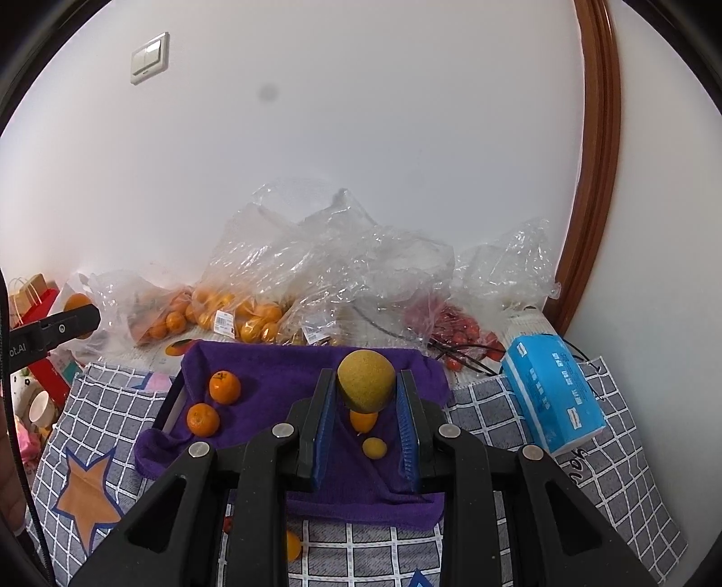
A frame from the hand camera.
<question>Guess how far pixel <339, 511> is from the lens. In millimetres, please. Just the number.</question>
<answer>192</answer>
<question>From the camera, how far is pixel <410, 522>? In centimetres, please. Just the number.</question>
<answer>19.5</answer>
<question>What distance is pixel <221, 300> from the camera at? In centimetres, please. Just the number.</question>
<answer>41.6</answer>
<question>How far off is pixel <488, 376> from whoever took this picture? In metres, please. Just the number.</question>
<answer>0.350</answer>
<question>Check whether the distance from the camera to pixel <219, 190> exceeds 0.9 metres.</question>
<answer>no</answer>
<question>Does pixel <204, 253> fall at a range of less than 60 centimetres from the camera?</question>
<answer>yes</answer>
